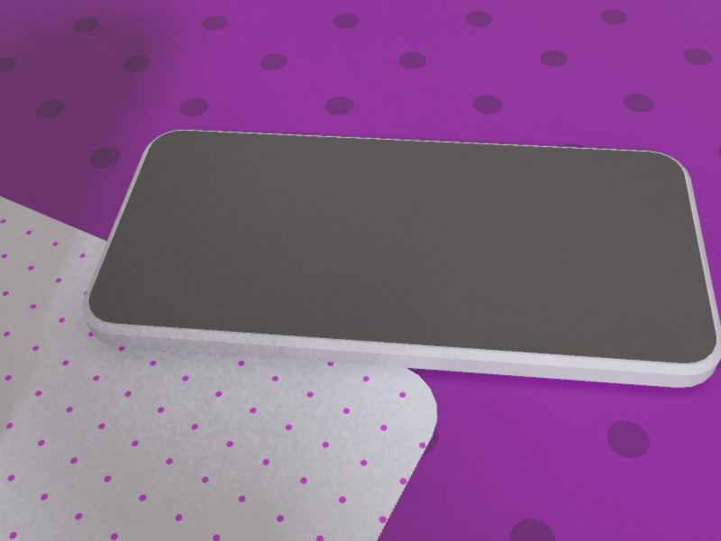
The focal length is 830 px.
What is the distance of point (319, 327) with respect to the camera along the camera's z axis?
188 millimetres

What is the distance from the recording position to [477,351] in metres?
0.183

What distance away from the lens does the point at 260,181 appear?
220mm

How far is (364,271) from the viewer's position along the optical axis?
0.198m

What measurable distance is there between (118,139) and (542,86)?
130mm

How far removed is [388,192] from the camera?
0.215 m

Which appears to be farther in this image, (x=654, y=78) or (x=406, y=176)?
(x=654, y=78)

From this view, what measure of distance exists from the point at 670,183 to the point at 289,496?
12.5cm

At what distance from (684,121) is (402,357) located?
12.0 centimetres

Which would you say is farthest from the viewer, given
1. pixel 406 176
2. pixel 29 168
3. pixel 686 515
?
pixel 29 168

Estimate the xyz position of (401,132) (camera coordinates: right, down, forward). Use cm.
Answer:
(1.2, -4.1, 24.3)

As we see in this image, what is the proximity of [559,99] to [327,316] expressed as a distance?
0.360ft

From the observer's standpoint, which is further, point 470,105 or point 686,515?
point 470,105

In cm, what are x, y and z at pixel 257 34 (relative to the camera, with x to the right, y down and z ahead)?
(-3.5, -7.9, 27.8)

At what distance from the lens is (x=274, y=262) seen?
201mm

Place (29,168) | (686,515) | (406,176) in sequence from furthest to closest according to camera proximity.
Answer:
(29,168), (406,176), (686,515)

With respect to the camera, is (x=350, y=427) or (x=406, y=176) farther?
(x=406, y=176)

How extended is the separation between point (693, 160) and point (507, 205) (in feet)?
0.199

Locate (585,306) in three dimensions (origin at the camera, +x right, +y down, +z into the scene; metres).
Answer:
(0.052, 0.008, 0.189)

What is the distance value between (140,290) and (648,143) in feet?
0.480

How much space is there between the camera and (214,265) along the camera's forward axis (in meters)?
0.201

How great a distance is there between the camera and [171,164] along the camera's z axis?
0.225m

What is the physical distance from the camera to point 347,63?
26.6 cm
